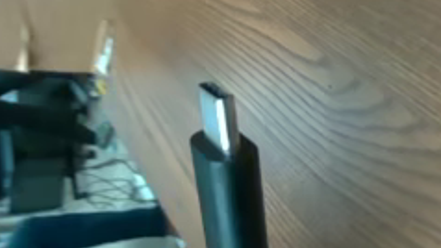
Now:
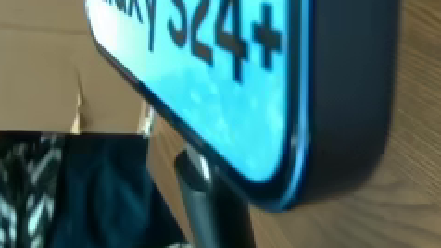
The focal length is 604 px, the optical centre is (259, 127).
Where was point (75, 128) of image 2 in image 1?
[21, 65]
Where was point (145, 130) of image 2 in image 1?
[100, 69]
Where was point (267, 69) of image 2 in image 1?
moved
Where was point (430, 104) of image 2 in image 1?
out of view
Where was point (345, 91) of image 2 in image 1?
moved
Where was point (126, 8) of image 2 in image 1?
moved
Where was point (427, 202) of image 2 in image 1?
out of view
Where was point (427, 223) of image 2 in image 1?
out of view
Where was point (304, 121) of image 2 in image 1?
moved
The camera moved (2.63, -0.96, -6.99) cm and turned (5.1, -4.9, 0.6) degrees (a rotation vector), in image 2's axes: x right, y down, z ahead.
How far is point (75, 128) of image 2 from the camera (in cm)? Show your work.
Same point in image 1: (21, 65)
Lens distortion: small
Without the rotation = (21, 65) rotated by (-5.1, 4.9, -0.6) degrees = (80, 122)
Shift in y = 122 - 128 = -6 px, too small to triangulate
Depth by eye ≈ 87.5 cm
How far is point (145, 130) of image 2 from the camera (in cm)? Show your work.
Same point in image 1: (100, 69)
Lens distortion: small
Without the rotation = (100, 69) rotated by (-5.1, 4.9, -0.6) degrees = (154, 125)
Shift in x = 154 - 145 = 9 px, too small to triangulate
Depth by eye ≈ 92.5 cm
